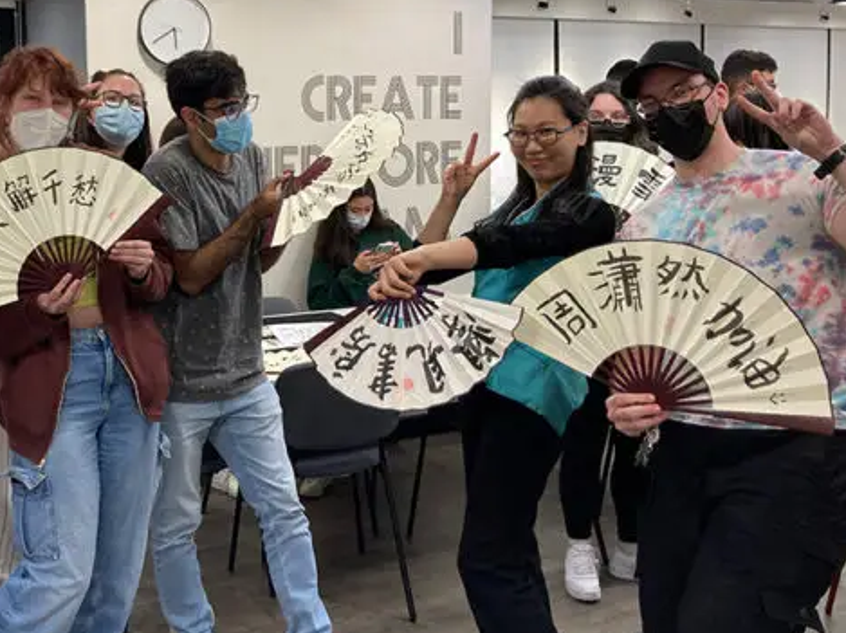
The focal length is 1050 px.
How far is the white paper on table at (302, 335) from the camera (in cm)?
412.1
